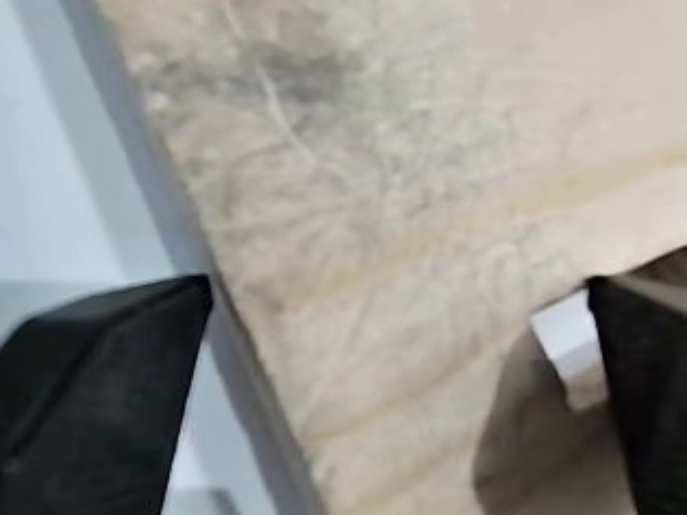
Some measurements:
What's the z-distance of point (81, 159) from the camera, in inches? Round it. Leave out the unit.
5
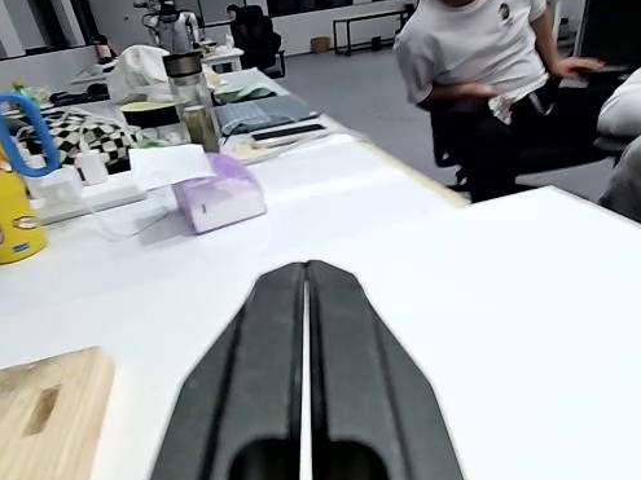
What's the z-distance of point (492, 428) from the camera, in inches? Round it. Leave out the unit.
8
